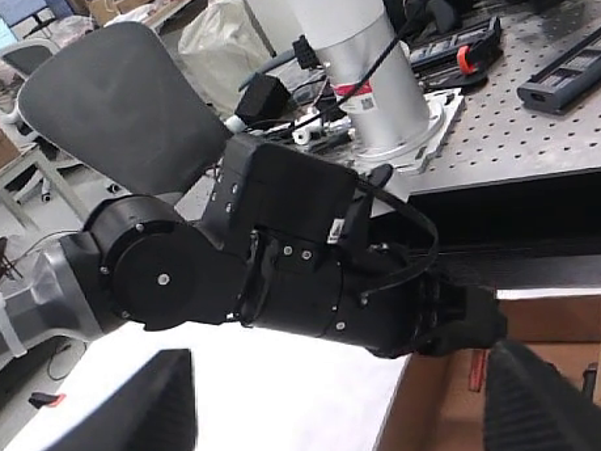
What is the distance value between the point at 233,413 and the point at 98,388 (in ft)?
0.710

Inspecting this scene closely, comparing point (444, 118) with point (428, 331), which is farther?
point (444, 118)

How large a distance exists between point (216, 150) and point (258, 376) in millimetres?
1191

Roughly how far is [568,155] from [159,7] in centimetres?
315.3

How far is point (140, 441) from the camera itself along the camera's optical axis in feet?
0.294

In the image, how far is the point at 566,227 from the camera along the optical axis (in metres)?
0.601

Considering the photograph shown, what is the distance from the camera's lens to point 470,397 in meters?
0.102

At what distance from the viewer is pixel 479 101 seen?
0.746 metres

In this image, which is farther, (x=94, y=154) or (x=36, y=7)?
(x=36, y=7)

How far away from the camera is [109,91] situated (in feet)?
5.402

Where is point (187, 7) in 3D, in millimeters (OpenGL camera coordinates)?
(-635, 1234, -3652)

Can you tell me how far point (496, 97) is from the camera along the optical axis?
0.734 metres

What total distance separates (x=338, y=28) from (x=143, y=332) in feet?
1.407

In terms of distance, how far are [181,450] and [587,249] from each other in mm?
550

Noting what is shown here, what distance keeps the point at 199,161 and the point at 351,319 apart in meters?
1.373

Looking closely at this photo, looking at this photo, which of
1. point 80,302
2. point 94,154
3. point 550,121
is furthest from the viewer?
point 94,154

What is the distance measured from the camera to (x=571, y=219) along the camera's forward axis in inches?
23.84

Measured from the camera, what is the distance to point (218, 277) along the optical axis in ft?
1.217

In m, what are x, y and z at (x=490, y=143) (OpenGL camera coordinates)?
(0.200, 0.086, -0.664)

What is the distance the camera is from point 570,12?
827 mm

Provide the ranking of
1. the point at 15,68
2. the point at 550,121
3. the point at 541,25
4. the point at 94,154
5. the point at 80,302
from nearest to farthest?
the point at 80,302, the point at 550,121, the point at 541,25, the point at 94,154, the point at 15,68

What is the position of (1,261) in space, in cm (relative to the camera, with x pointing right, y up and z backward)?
(-108.3, -13.0, -242.0)
